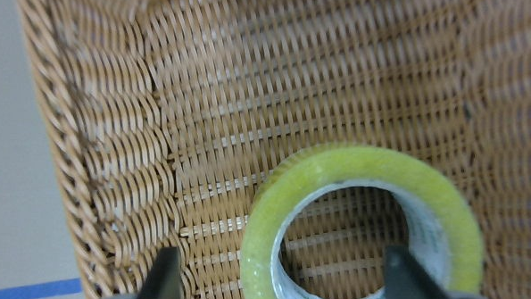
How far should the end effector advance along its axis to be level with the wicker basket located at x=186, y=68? Close to 0.081 metres.
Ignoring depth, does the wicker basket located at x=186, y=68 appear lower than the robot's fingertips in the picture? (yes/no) No.
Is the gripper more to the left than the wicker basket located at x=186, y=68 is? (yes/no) No.
